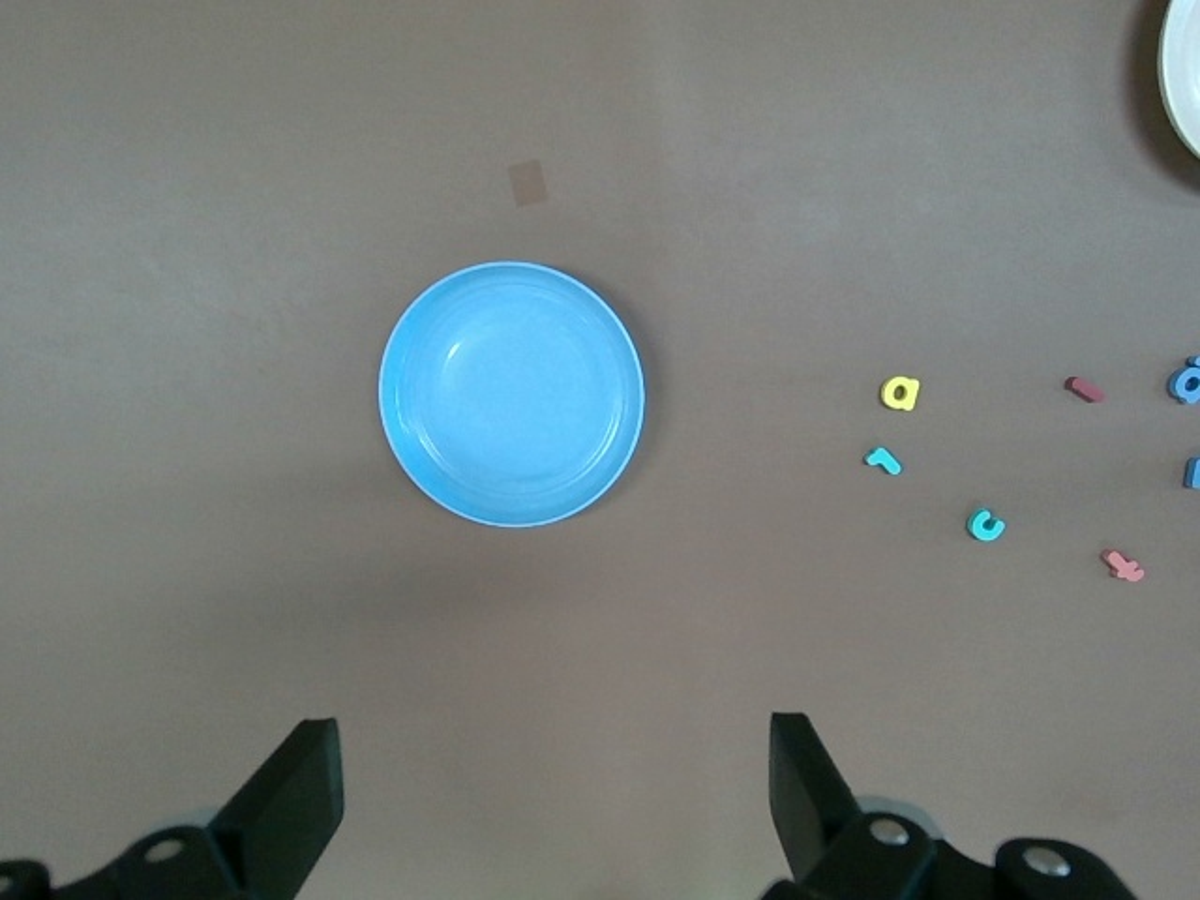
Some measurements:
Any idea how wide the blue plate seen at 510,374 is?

I'd say 19.6 centimetres.

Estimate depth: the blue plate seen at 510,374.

Maybe 55.5 centimetres.

